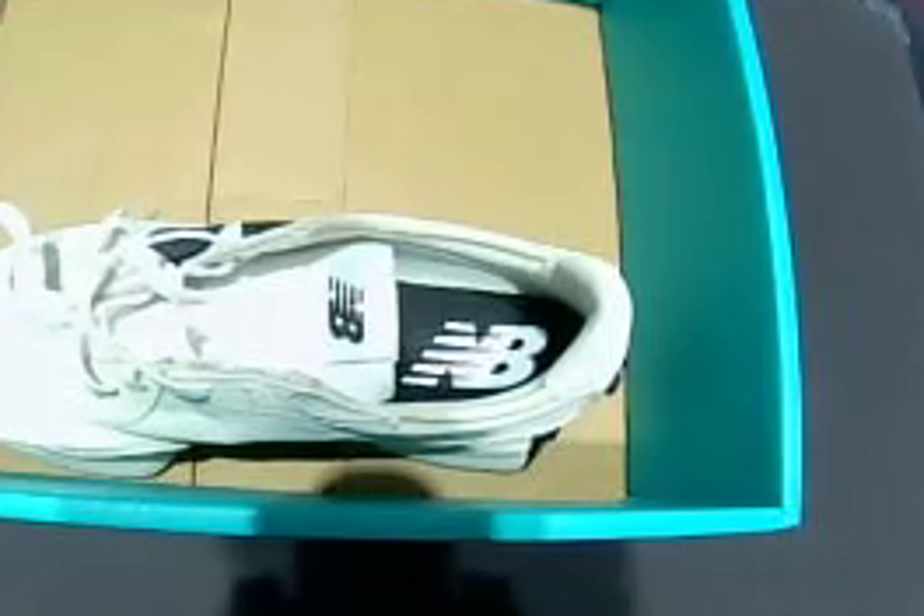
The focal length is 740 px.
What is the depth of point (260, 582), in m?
0.340
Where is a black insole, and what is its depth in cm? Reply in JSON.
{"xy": [463, 341], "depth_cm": 30.6}
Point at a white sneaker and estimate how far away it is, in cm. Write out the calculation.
Position in the image: (120, 344)
Edge pixels: (271, 441), (279, 224)
Span in pixels = √((279 - 271)² + (441 - 224)²) = 217 px
Real span ≈ 7.5 cm
Distance from the camera = focal length · real span / span in pixels = 740 · 7.5 / 217 = 25.6 cm
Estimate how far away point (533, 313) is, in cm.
30.5
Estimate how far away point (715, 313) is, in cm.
27.4
